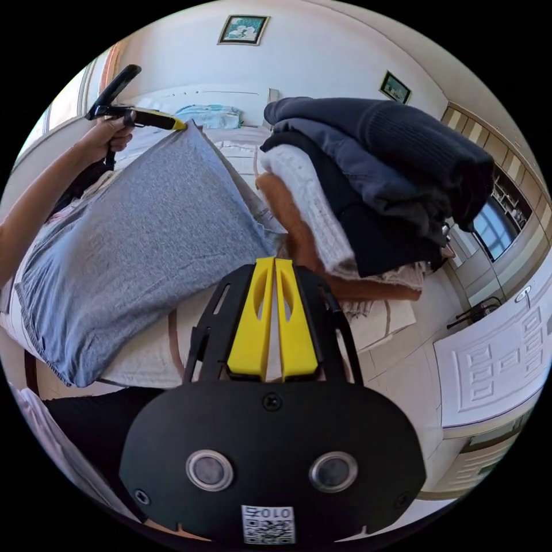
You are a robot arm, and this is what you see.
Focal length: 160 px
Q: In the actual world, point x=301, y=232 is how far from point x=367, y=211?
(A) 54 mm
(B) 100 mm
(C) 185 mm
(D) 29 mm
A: (B) 100 mm
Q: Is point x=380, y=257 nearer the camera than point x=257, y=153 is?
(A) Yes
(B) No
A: (A) Yes
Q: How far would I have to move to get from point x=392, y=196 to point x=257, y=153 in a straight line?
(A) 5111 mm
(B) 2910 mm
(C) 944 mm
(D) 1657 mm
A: (C) 944 mm
